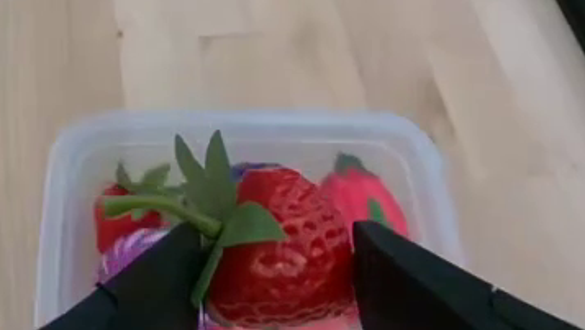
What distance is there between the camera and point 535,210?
31.6cm

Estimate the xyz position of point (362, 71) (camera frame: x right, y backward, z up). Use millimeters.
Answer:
(42, -329, 57)

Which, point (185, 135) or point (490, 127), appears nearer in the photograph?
point (185, 135)

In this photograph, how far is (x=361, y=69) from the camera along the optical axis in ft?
1.082

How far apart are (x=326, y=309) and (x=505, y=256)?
22.8cm

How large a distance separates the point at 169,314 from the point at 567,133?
1.082 feet

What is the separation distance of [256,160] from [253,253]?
0.160 m

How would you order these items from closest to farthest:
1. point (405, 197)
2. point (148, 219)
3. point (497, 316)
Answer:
point (497, 316), point (148, 219), point (405, 197)

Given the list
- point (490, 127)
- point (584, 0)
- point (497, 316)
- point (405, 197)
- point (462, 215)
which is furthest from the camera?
point (584, 0)

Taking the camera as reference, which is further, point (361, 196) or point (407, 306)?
point (361, 196)

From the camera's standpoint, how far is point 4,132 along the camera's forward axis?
26.2 cm

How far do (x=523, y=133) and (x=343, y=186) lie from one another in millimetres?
150

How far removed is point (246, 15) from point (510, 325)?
0.948 feet

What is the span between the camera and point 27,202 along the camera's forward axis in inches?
9.86

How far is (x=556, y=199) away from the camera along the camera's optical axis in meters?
0.322

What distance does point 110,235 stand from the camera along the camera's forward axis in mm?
230

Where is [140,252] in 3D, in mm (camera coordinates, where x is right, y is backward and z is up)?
(-62, -208, -35)

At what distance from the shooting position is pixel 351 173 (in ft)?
0.819

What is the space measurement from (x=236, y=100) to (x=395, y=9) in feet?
0.429

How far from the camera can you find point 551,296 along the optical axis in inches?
11.69

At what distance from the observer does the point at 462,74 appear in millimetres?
345

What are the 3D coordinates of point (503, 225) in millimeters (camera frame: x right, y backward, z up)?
(114, -307, -33)

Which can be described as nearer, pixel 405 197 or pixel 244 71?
pixel 405 197
